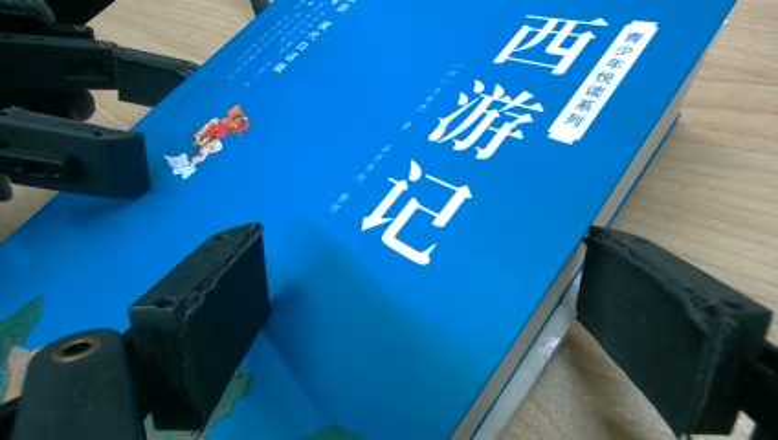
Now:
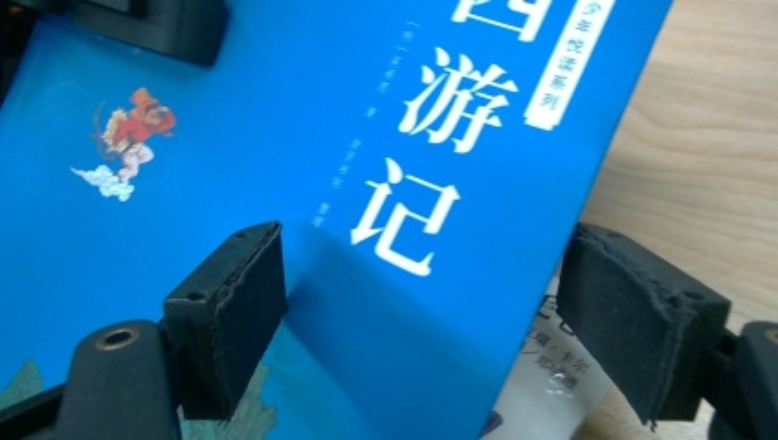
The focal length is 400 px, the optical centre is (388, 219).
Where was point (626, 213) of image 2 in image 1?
hidden
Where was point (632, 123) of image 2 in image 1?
hidden
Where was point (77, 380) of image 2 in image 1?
on the gripper
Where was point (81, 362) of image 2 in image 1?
on the gripper
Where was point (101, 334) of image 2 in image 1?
on the gripper
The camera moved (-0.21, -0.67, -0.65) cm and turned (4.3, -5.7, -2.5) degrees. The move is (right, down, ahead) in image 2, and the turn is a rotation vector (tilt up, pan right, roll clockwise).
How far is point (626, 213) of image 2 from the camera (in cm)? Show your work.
Same point in image 1: hidden, so can't triangulate
Estimated depth ≈ 14.3 cm
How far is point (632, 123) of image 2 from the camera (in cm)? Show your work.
Same point in image 1: hidden, so can't triangulate
Estimated depth ≈ 16.5 cm
